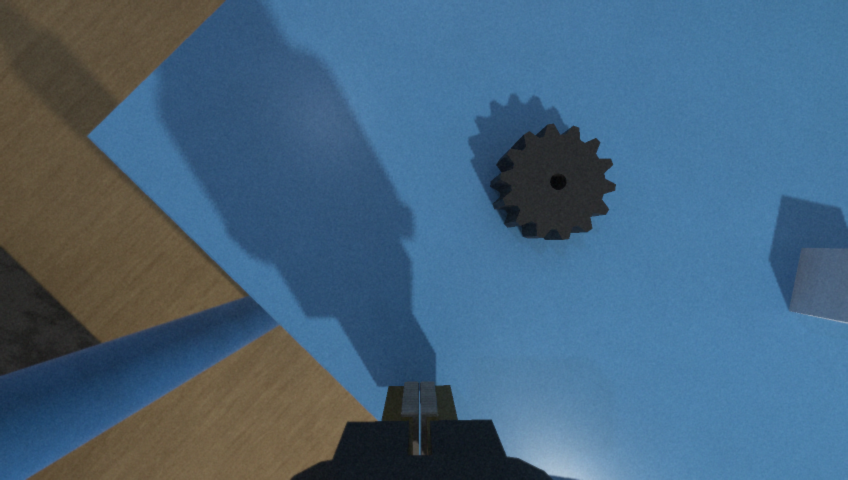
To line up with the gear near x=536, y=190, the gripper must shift right.
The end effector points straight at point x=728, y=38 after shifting 0.164 m right and 0.185 m up.
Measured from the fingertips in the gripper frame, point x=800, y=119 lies 0.202 m right, 0.143 m up and 0.010 m forward.
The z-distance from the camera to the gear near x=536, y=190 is 0.140 m.
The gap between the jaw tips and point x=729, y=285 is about 0.173 m.
